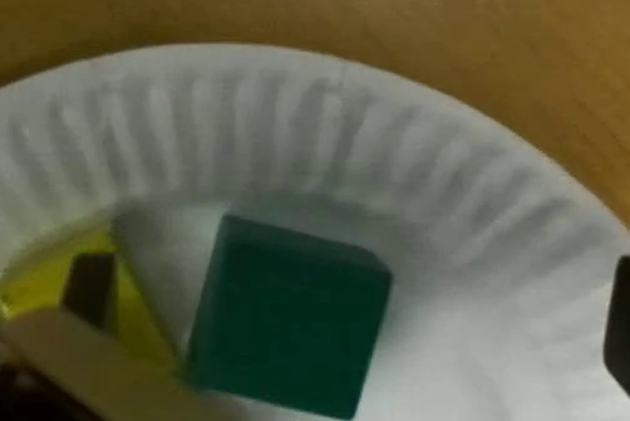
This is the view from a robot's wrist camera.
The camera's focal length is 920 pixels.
the green block at <298, 288> width across (mm): 36
camera-to-Paper Plate distance (mm): 199
the green block at <298, 288> distance from viewpoint (mm): 182
